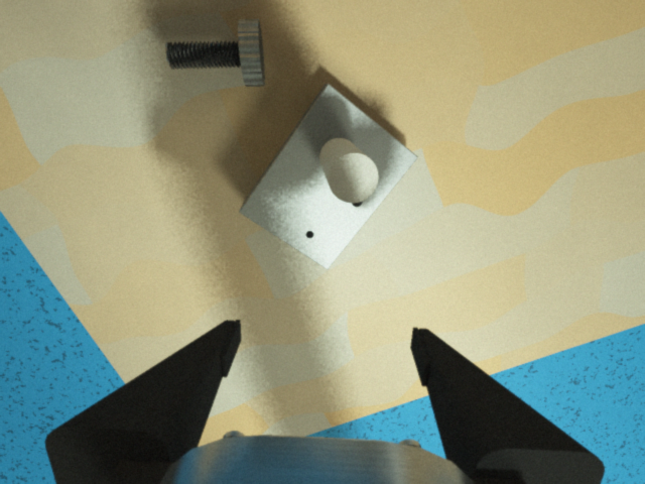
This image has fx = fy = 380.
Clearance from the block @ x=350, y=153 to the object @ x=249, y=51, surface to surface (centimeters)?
2.4 cm
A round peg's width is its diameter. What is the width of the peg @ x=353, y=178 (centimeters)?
2.0 cm
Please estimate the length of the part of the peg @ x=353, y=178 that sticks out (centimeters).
5.1 cm
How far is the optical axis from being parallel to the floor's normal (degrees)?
22°
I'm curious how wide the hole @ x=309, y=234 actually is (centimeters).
0.4 cm
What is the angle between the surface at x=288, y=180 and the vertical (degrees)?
90°
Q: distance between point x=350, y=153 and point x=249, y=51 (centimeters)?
7.2 cm
